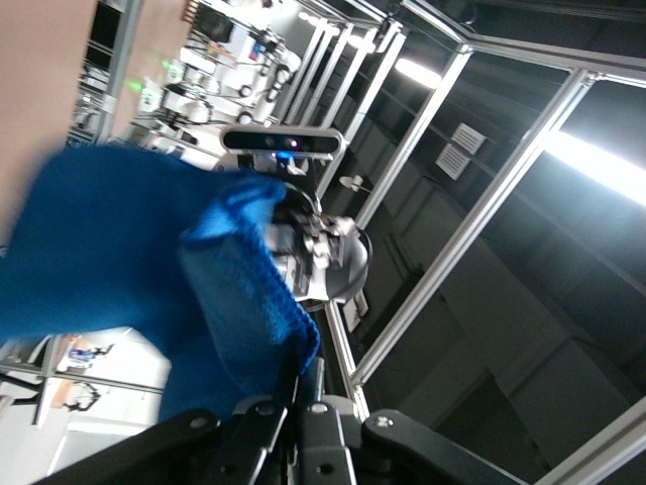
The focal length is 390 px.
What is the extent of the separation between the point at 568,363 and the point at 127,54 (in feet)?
8.836

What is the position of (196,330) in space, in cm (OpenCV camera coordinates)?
(-7.6, 4.9, 22.9)

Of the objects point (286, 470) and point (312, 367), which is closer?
point (286, 470)

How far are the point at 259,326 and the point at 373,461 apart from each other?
112 millimetres

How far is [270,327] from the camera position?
20.5 centimetres

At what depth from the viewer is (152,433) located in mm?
106

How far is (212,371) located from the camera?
0.217 metres

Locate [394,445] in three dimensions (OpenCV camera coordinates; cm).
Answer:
(1.8, 5.2, 10.1)

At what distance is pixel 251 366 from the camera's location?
208mm

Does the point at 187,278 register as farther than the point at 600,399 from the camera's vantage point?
No

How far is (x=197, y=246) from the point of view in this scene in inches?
7.90

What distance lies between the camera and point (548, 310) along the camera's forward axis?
2.291m

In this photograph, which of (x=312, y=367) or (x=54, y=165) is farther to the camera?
(x=54, y=165)

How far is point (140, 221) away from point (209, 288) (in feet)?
0.205

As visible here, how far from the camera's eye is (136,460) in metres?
0.096

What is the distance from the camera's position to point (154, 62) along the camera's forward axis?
94.28 inches

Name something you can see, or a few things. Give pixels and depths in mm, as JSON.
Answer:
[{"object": "cloth", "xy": [132, 254], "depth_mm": 217}]

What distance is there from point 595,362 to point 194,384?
234.8 cm
